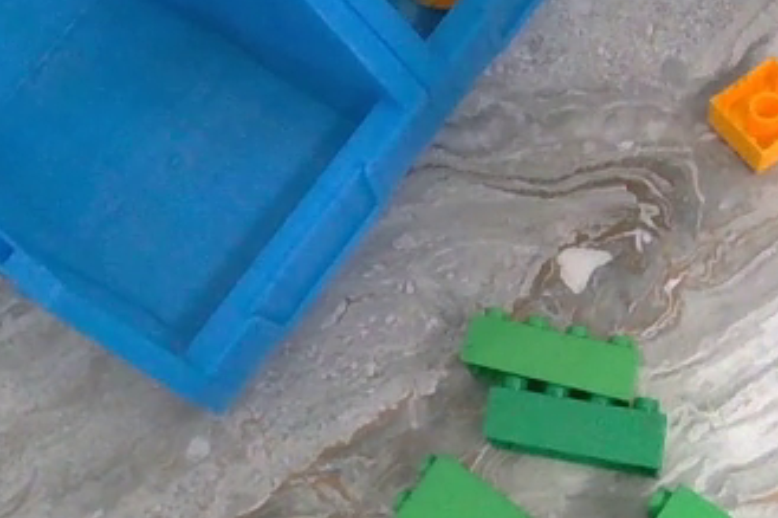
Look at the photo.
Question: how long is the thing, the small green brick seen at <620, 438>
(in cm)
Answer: 6.3cm.

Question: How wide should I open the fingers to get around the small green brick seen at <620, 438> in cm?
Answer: 2.1cm.

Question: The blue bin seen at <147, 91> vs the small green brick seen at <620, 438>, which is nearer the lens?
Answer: The small green brick.

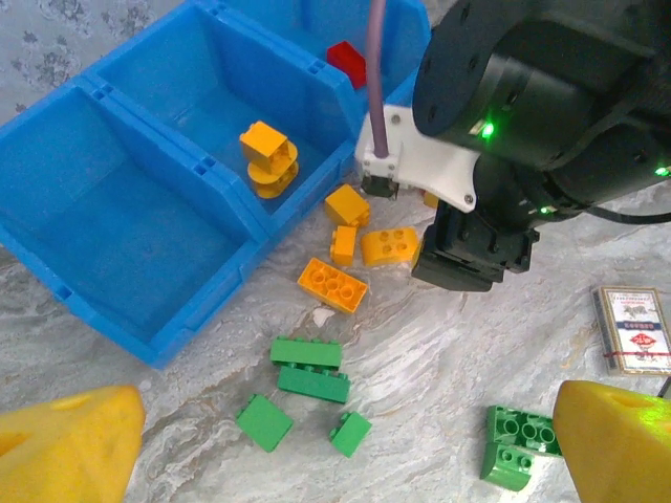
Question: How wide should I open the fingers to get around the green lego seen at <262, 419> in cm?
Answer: 4.1cm.

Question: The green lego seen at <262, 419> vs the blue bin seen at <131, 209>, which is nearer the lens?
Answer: The green lego.

